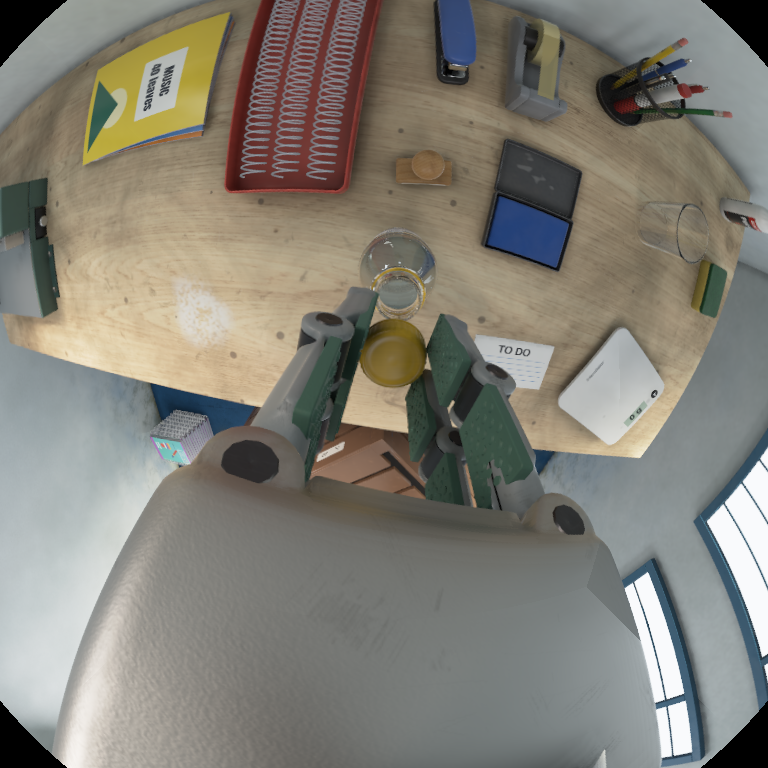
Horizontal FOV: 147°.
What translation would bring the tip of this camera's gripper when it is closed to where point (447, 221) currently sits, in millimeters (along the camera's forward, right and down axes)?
(185, 71, -185)

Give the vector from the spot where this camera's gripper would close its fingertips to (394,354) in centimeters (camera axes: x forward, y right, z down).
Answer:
(0.3, 0.1, -0.6)

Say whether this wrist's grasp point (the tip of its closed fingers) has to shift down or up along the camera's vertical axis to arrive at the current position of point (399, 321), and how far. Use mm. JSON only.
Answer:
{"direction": "up", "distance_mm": 21}

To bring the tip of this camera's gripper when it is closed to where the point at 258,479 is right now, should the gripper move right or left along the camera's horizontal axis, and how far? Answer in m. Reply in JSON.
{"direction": "left", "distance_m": 0.020}

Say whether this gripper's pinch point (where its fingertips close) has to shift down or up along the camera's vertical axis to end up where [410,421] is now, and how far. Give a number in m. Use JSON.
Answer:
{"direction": "down", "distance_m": 0.024}

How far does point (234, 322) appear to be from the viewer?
0.393m

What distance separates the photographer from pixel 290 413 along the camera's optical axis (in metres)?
0.053

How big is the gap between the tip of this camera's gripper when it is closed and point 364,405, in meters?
0.337

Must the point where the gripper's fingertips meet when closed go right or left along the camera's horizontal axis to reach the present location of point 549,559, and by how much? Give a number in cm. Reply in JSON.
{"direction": "right", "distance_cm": 2.1}

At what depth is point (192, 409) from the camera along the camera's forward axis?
1616 mm

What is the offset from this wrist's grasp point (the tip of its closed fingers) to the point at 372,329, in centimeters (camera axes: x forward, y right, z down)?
(0.5, -0.9, -1.7)

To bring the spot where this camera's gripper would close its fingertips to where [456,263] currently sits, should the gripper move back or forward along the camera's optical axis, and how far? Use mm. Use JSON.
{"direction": "forward", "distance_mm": 212}

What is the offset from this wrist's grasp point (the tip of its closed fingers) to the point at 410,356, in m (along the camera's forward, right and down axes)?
(0.003, 0.008, -0.005)

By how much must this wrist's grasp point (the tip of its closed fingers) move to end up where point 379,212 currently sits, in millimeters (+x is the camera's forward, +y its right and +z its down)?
(183, -9, -194)

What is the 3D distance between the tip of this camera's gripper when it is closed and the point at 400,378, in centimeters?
1.1

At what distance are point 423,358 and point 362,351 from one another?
1.07 inches

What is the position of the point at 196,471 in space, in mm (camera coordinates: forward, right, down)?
(32, -24, 11)

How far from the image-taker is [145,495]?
149.7 centimetres

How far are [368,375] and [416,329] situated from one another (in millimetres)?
31

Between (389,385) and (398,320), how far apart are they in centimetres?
3.1
